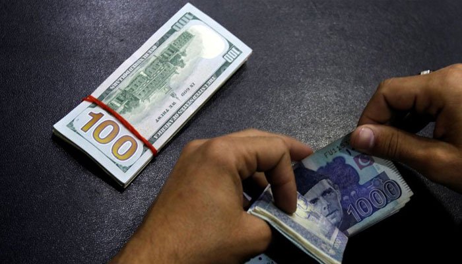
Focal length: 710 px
1. What is the distance between the camera and the red rubber band?
I'd say 54.4 cm.
2. Depth to the spot at pixel (x=68, y=181), please.
Depth: 52.4 cm.
3. I'd like the distance from the camera to the spot at pixel (x=41, y=30).
The spot at pixel (x=41, y=30) sits about 57.1 cm away.
4. What's the z-distance of the spot at pixel (x=423, y=222) from the camera?
Somewhere near 52.0 cm.
